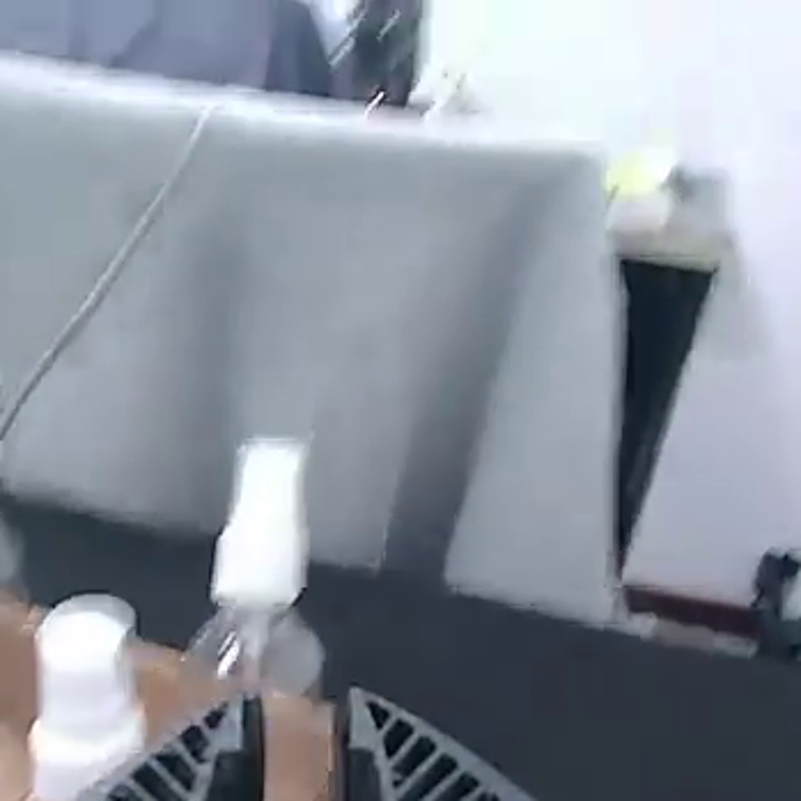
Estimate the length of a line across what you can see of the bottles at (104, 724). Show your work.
Physical size: about 2.3 cm
Edges: (39, 714), (143, 730)
Apparent size = sqrt((143 - 39)^2 + (730 - 714)^2) = 105 px
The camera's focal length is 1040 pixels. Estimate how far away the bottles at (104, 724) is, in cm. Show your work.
Depth = focal length * physical size / apparent size = 1040 * 2.3 / 105 = 22.8 cm
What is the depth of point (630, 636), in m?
0.462
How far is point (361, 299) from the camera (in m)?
0.585
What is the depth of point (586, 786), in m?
0.378
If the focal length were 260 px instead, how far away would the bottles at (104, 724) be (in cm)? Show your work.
Depth = focal length * physical size / apparent size = 260 * 2.3 / 105 = 5.7 cm
